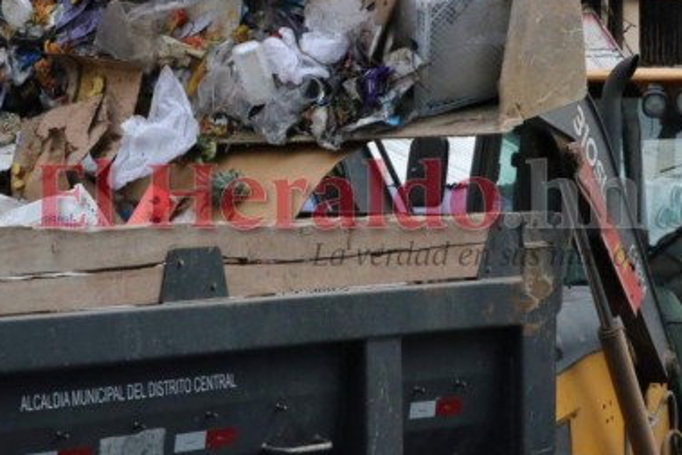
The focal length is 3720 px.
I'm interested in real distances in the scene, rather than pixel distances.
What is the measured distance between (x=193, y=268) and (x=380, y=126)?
8.85ft

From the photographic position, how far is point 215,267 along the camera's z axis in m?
7.38

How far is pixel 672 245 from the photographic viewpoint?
1169 centimetres

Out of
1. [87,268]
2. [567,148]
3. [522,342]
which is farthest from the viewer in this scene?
[567,148]

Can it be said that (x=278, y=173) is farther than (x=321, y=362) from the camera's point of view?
Yes

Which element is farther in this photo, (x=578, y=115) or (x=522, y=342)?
(x=578, y=115)

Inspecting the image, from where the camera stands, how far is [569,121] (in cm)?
1030

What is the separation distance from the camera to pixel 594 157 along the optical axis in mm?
10645

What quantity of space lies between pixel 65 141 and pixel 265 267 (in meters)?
2.56

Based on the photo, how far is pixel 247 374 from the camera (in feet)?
24.6

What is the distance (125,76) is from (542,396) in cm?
207

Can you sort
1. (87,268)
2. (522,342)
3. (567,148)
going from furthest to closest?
(567,148)
(522,342)
(87,268)

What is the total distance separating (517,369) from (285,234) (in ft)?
3.53

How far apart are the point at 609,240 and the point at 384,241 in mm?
2426

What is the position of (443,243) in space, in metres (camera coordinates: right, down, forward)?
(0.23, 0.04, 8.33)

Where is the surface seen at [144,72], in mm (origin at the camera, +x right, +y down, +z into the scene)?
(-546, -431, 10358)

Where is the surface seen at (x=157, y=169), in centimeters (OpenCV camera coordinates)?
(-49, -15, 985)

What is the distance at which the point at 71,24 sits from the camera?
10.6m

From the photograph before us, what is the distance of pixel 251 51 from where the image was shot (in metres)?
10.1

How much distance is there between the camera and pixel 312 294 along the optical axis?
770 cm

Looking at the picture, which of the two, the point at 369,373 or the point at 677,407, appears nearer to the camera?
the point at 369,373

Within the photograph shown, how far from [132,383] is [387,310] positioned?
1022 millimetres

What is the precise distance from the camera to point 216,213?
9615 mm
